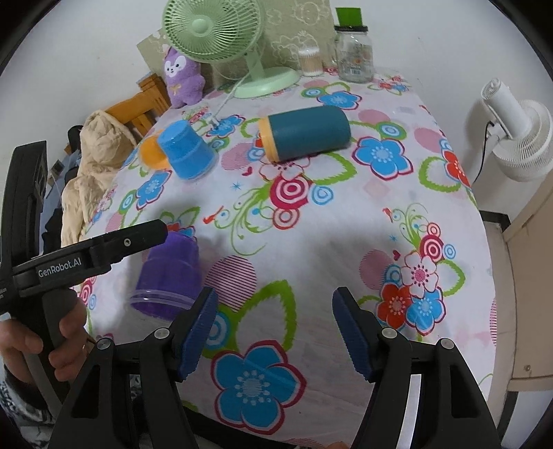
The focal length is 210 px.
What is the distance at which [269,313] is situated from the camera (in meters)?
0.182

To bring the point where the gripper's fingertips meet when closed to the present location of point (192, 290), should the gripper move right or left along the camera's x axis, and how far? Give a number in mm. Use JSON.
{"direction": "left", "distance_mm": 72}

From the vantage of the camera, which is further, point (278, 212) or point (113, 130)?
point (113, 130)

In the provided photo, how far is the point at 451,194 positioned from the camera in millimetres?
185

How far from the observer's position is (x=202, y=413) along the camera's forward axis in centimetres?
14.4

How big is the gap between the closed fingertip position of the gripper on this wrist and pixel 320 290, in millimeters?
66

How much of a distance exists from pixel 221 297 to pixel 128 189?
0.344 m

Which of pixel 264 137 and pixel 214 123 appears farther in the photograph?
pixel 214 123

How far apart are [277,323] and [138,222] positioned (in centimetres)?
27.3

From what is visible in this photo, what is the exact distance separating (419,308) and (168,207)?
335 millimetres

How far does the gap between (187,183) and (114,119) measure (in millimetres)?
738

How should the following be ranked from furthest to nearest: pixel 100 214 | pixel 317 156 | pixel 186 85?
pixel 186 85 > pixel 100 214 > pixel 317 156

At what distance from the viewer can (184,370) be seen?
6.4cm

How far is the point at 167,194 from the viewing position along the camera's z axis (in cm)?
30.8

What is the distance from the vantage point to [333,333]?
0.523 feet

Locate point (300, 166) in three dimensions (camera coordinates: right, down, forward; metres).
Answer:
(0.033, -0.089, 0.259)

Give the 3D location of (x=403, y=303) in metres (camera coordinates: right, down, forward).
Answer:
(0.112, 0.058, 0.154)

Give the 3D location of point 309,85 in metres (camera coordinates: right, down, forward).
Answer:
(0.079, -0.337, 0.384)

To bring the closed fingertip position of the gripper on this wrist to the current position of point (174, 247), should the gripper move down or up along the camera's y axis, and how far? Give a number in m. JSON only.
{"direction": "up", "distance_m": 0.026}

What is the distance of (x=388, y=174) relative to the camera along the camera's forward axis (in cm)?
22.0

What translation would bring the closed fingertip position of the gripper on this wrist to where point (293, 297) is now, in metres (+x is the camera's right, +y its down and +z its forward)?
(0.015, 0.018, 0.054)

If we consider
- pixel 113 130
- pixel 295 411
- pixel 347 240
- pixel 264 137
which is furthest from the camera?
pixel 113 130

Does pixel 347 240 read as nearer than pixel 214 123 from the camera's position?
Yes

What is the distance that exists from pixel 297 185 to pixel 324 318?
15.1 cm

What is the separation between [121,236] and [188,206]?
6.92 inches

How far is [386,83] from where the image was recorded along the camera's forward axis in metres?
0.339

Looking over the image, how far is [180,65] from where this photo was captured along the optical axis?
406mm
